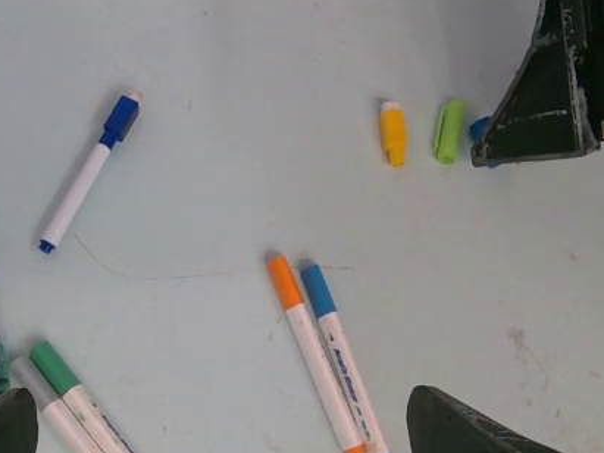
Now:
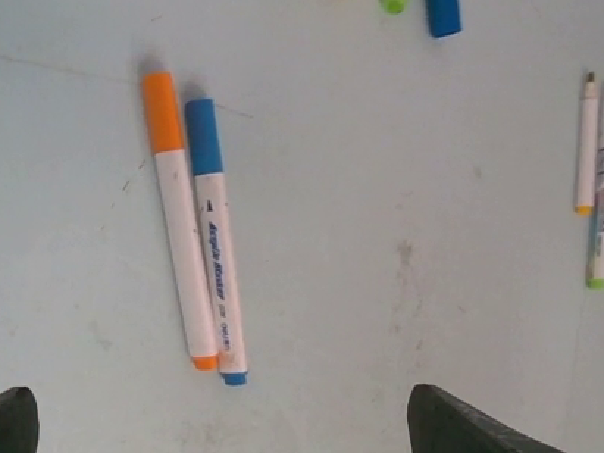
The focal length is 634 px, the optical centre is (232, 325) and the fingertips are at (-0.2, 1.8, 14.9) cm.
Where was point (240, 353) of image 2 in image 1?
[380, 441]
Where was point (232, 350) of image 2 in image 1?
[373, 440]
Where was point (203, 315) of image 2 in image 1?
[343, 416]
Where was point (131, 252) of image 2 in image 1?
[282, 381]
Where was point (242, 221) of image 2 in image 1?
[359, 342]
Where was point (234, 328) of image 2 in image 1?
[370, 422]
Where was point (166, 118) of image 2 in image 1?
[288, 285]
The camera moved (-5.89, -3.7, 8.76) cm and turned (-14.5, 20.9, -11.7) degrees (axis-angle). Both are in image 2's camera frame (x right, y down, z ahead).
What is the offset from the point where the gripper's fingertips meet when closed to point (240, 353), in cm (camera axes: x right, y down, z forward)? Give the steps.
In image 1: (380, 441)
Lens distortion: small
With the camera's turn undone = (380, 441) rotated by (14.5, -20.9, 11.7) degrees = (136, 281)
Disparity in x = 136 - 240 = -104 px
Pixels from centre = 136 - 232 = -96 px
Depth = (focal length · move right - pixels from centre · move ahead) / disparity = (634 · (-5.89) - (-96) · 8.76) / (-104) = (-3734.26 - (-840.96)) / (-104) = -2893.3 / (-104) = 27.8 cm
Right of the camera = (x - centre x) · depth / focal length = (240 - 232) · 27.8 / 634 = 0.4 cm
Down from the camera = (y - centre y) · depth / focal length = (353 - 325) · 27.8 / 634 = 1.2 cm
Offset = (right, down, depth) - fingertips = (0.4, 1.2, 27.8) - (-0.2, 1.8, 14.9) = (0.6, -0.6, 12.9) cm
Is that point where the fingertips would close? no
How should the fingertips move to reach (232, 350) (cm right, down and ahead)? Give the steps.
In image 1: (373, 440)
Lens distortion: small
With the camera's turn undone = (373, 440) rotated by (14.5, -20.9, 11.7) degrees = (130, 279)
Disparity in x = 130 - 232 = -102 px
Pixels from centre = 130 - 232 = -102 px
Depth = (focal length · move right - pixels from centre · move ahead) / disparity = (634 · (-5.89) - (-102) · 8.76) / (-102) = (-3734.26 - (-893.52)) / (-102) = -2840.74 / (-102) = 27.9 cm
Right of the camera = (x - centre x) · depth / focal length = (232 - 232) · 27.9 / 634 = 0.0 cm
Down from the camera = (y - centre y) · depth / focal length = (350 - 325) · 27.9 / 634 = 1.1 cm
Offset = (right, down, depth) - fingertips = (0.0, 1.1, 27.9) - (-0.2, 1.8, 14.9) = (0.2, -0.7, 13.0) cm
Is that point where the fingertips would close? no
